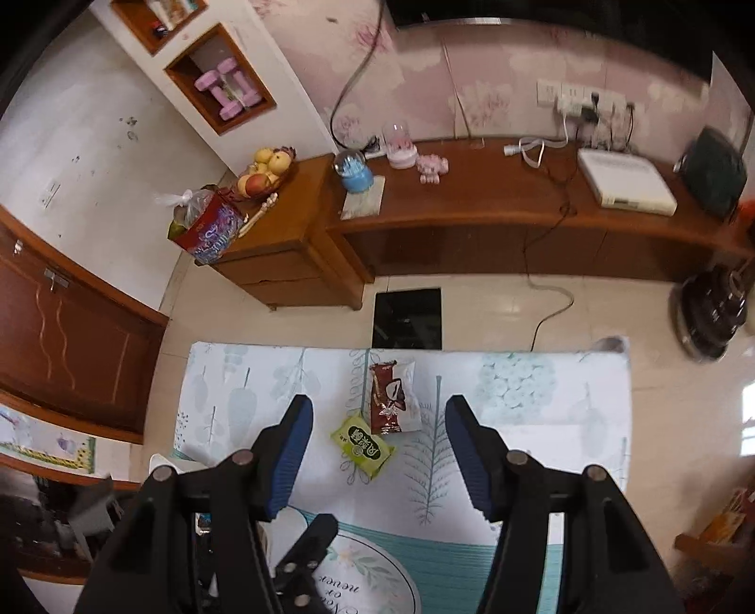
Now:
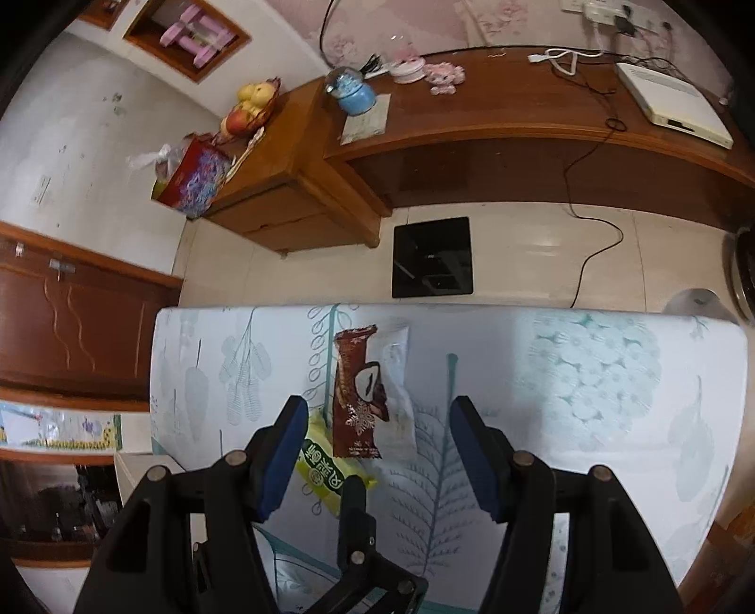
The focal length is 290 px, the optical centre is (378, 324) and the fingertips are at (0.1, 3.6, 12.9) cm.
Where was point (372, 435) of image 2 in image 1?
[396, 418]
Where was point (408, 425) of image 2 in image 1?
[417, 412]
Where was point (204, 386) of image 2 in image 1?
[252, 402]
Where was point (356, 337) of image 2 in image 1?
[385, 366]
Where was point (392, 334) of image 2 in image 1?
[406, 364]
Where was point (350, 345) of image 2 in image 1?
[382, 370]
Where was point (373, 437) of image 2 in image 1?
[397, 420]
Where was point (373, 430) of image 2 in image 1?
[397, 415]
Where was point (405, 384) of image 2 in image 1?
[413, 391]
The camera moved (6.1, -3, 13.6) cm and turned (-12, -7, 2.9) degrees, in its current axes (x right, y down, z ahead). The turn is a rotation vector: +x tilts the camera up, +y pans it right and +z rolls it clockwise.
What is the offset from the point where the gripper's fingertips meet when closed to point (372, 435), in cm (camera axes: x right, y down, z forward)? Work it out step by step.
Same point in image 1: (396, 418)
Lens distortion: small
Corrected for the turn = (396, 418) rotated by (12, 7, -2.9) degrees = (434, 353)
Shift in y = 353 − 435 = -82 px
Pixels from centre = 353 − 324 = 29 px
Depth = (focal length × move down − pixels from centre × move ahead) / shift = (290 × (-3) − 29 × 13.6) / (-82) = (-870 − 394.4) / (-82) = -1264.4 / (-82) = 15.4 cm
Right of the camera ≈ -0.3 cm
Down from the camera ≈ 6.2 cm
Offset = (right, down, depth) − fingertips = (-0.3, 6.2, 15.4) − (0.1, 3.6, 12.9) = (-0.4, 2.6, 2.5) cm
Would closing now pinch that exact spot? no
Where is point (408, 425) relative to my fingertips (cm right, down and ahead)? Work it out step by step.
Same point in image 1: (417, 412)
Lens distortion: small
Corrected for the turn = (417, 412) rotated by (12, 7, -2.9) degrees = (455, 347)
Shift in y = 347 − 425 = -78 px
Pixels from centre = 347 − 324 = 23 px
Depth = (focal length × move down − pixels from centre × move ahead) / shift = (290 × (-3) − 23 × 13.6) / (-78) = (-870 − 312.8) / (-78) = -1182.8 / (-78) = 15.2 cm
Right of the camera ≈ 1.6 cm
Down from the camera ≈ 5.5 cm
Offset = (right, down, depth) − fingertips = (1.6, 5.5, 15.2) − (0.1, 3.6, 12.9) = (1.5, 1.9, 2.3) cm
Would closing now pinch that exact spot? no
